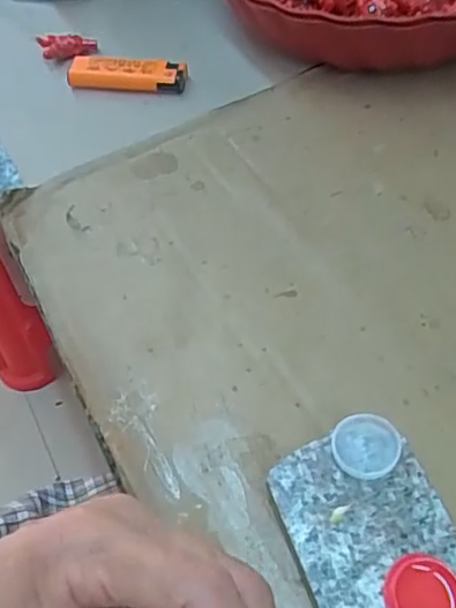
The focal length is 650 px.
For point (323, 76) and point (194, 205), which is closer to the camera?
point (194, 205)

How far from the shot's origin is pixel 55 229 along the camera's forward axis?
371mm

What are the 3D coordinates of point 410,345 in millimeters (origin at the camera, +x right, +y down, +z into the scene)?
(89, 20, 314)

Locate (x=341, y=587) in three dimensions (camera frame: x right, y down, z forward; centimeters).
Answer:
(4.1, 10.4, 23.6)

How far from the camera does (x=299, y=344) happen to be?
1.042 ft

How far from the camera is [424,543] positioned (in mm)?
242

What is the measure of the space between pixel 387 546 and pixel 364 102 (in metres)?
0.29

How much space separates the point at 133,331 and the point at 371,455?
0.13m

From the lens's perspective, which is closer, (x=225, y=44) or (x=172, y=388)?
(x=172, y=388)

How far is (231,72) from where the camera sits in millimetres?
465

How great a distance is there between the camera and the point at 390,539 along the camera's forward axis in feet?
0.80

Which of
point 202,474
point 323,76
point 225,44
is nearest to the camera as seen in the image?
point 202,474

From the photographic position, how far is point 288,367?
12.28 inches

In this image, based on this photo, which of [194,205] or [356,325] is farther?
[194,205]

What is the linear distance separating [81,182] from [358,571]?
0.27m

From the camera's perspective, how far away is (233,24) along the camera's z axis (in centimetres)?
48.5

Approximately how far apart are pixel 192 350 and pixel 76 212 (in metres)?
0.11

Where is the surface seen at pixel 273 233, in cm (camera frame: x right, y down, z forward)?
(2.5, -3.9, 35.7)

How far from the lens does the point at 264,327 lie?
323 mm

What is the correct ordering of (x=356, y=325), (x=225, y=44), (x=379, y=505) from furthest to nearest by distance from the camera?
(x=225, y=44) → (x=356, y=325) → (x=379, y=505)

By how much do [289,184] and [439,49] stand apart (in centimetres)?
13.4

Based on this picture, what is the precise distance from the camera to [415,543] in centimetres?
24.3
